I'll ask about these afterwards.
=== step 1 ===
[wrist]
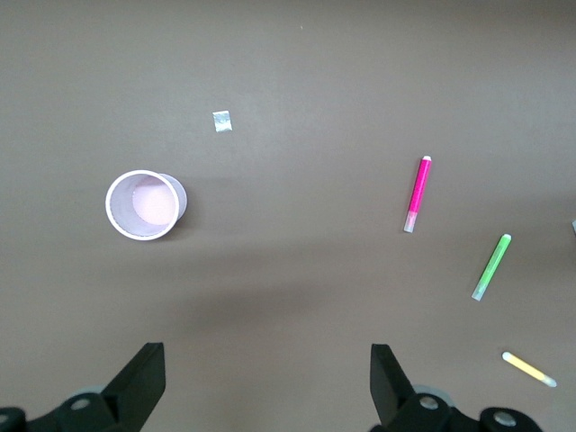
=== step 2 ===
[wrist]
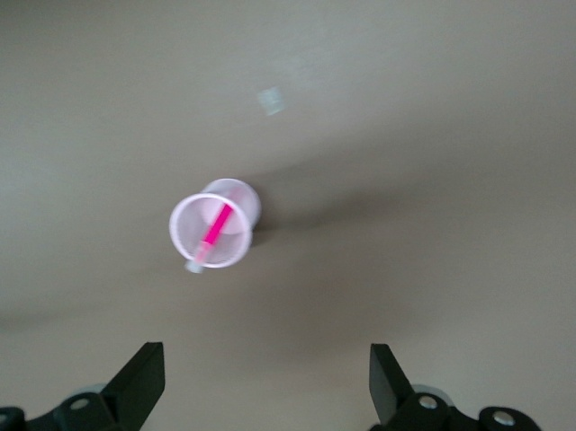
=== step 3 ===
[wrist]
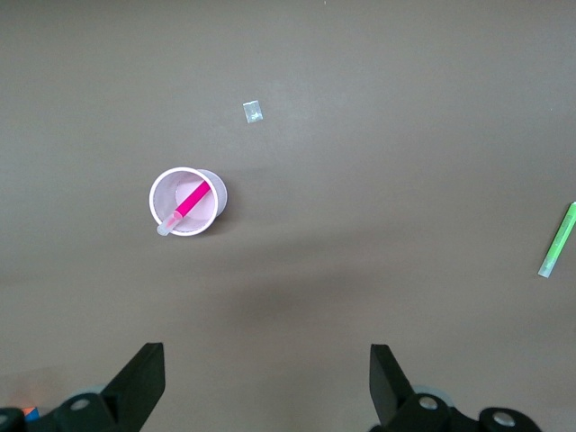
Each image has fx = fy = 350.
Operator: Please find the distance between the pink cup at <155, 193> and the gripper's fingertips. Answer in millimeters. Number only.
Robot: 353
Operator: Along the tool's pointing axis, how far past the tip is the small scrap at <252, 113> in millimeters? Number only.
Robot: 370
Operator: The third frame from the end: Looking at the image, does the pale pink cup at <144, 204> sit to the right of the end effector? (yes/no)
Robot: No.
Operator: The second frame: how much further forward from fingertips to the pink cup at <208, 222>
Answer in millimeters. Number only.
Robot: 322
